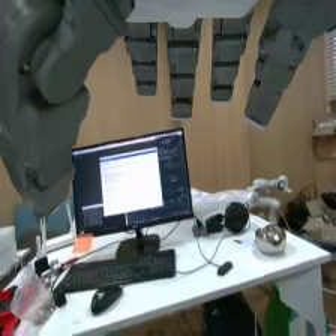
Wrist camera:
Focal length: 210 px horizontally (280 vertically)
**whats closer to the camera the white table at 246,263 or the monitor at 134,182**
The white table

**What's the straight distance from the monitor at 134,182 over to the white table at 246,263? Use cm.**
Approx. 54.0 centimeters

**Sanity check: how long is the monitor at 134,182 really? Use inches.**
Approx. 21.2 inches

